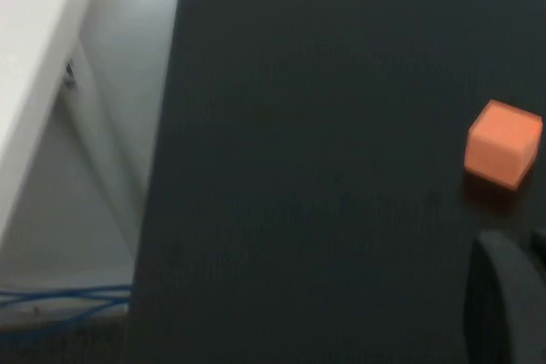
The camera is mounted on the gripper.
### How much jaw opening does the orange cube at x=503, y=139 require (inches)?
Something like 1.9 inches.

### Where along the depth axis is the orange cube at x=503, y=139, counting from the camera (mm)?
Roughly 439 millimeters.

